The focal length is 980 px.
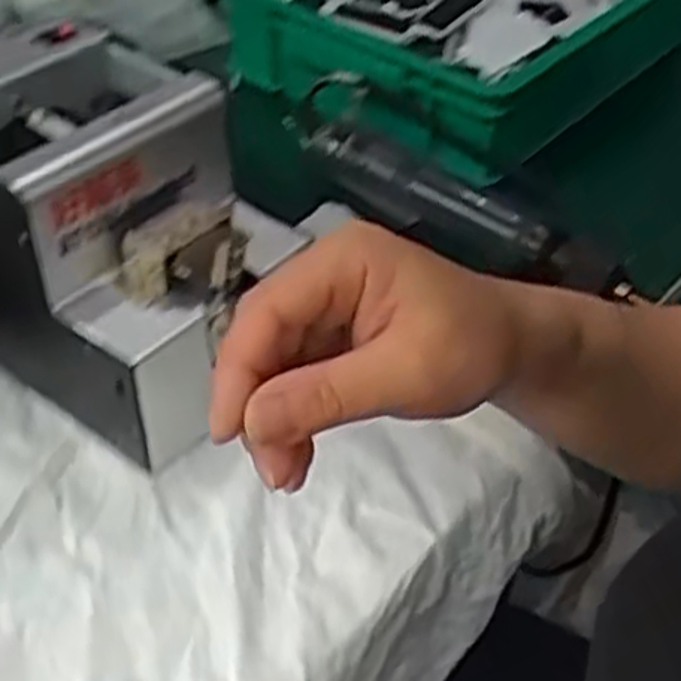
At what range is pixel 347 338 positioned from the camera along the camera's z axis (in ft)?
1.091

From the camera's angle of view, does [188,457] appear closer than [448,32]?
Yes

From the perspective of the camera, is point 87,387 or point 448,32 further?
point 448,32

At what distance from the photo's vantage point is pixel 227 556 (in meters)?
0.449

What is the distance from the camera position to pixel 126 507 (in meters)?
0.462

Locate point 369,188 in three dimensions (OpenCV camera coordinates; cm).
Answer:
(1.9, -9.7, 62.6)

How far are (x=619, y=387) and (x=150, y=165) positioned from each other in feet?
0.768

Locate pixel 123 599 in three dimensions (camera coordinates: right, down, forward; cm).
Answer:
(-9.6, 11.5, 43.5)

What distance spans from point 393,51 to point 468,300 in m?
0.416

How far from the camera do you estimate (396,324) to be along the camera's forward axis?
1.060ft

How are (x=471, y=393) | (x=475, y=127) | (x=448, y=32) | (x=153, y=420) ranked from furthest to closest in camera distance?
(x=448, y=32)
(x=475, y=127)
(x=153, y=420)
(x=471, y=393)

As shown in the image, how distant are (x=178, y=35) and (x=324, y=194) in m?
0.269

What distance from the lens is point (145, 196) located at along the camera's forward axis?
0.461 meters

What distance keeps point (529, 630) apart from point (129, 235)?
14.18 inches

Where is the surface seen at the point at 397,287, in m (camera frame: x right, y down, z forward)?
(0.019, -0.018, 0.326)

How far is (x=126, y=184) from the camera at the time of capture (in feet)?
1.479

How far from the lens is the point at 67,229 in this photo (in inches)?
17.10

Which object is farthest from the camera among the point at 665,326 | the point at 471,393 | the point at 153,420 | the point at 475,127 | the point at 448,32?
the point at 448,32

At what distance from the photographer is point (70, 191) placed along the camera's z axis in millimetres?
427

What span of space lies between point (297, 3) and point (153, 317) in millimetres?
388

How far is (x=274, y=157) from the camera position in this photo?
0.656 meters

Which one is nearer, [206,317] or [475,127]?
[206,317]

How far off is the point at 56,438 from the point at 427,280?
24.7cm
